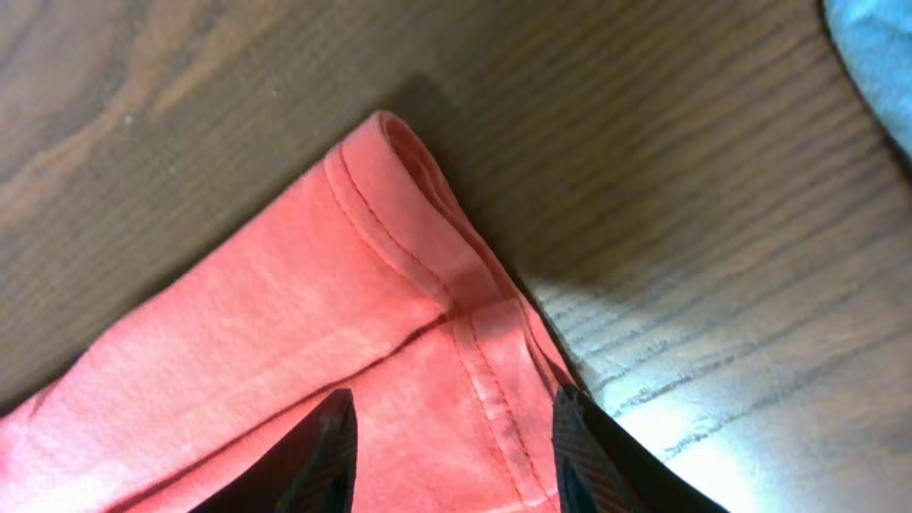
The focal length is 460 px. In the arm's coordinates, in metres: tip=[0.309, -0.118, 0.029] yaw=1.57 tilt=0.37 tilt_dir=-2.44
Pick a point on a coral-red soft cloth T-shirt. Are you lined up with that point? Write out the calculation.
Coral-red soft cloth T-shirt: pixel (356, 294)
Spot straight below the gripper: (482, 363)
Gap right in the image ≈ -0.035 m
Gap up in the image ≈ 0.018 m
Image right, in the arm's axes = (cos(yaw), sin(yaw)) = (cos(1.57), sin(1.57)) = (0.001, 1.000)
Image up, in the arm's axes = (-sin(yaw), cos(yaw)) = (-1.000, 0.001)
Move = gap right · image right + gap up · image up = -0.035 · (0.001, 1.000) + 0.018 · (-1.000, 0.001) = (-0.018, -0.035) m
New position = tip + move = (0.309, -0.118) + (-0.018, -0.035) = (0.291, -0.153) m
Distance to move = √((-0.018)² + (-0.035)²) = 0.039 m
Lined up (within 0.02 m)? 0.039 ≥ 0.02, so no
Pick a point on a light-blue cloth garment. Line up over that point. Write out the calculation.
Light-blue cloth garment: pixel (869, 59)
Spot straight below the gripper: (482, 363)
Gap right in the image ≈ 0.081 m
Gap up in the image ≈ 0.074 m
Image right, in the arm's axes = (cos(yaw), sin(yaw)) = (cos(1.57), sin(1.57)) = (0.001, 1.000)
Image up, in the arm's axes = (-sin(yaw), cos(yaw)) = (-1.000, 0.001)
Move = gap right · image right + gap up · image up = 0.081 · (0.001, 1.000) + 0.074 · (-1.000, 0.001) = (-0.074, 0.081) m
New position = tip + move = (0.309, -0.118) + (-0.074, 0.081) = (0.235, -0.037) m
Distance to move = √((-0.074)² + 0.081²) = 0.110 m
Lined up already (within 0.02 m)? 0.110 ≥ 0.02, so no
